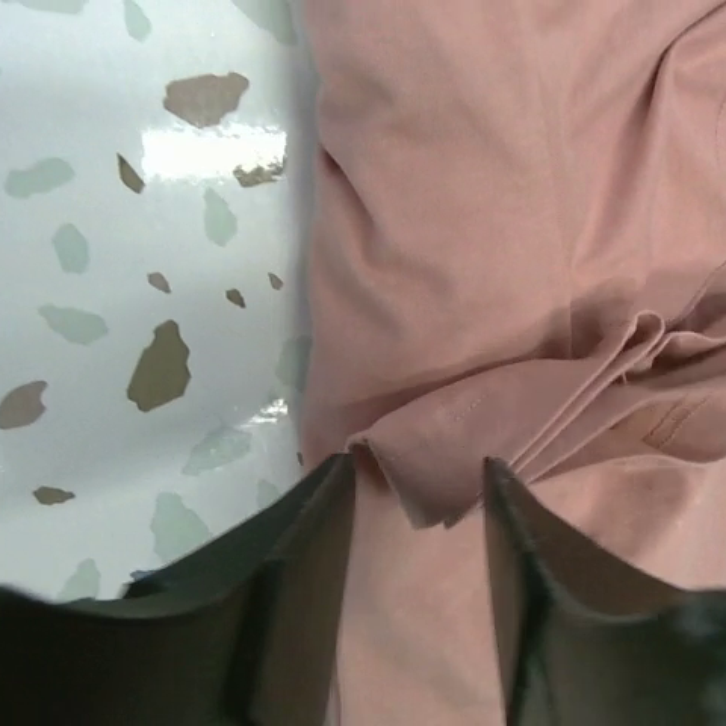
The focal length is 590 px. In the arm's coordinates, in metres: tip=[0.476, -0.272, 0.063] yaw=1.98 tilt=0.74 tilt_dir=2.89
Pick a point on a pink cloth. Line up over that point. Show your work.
Pink cloth: pixel (558, 203)
Going straight down, the gripper lands at: (400, 451)
Error right in the image ≈ 0.056 m
Error up in the image ≈ 0.063 m
Image right, in the arm's axes = (cos(yaw), sin(yaw)) = (cos(1.98), sin(1.98)) = (-0.398, 0.917)
Image up, in the arm's axes = (-sin(yaw), cos(yaw)) = (-0.917, -0.398)
Move = error right * image right + error up * image up = 0.056 * (-0.398, 0.917) + 0.063 * (-0.917, -0.398) = (-0.080, 0.026) m
Goal = tip + move = (0.476, -0.272) + (-0.080, 0.026) = (0.396, -0.246) m
Length of the move = sqrt((-0.080)^2 + 0.026^2) = 0.084 m
Lined up already (within 0.02 m)? 0.084 >= 0.02, so no
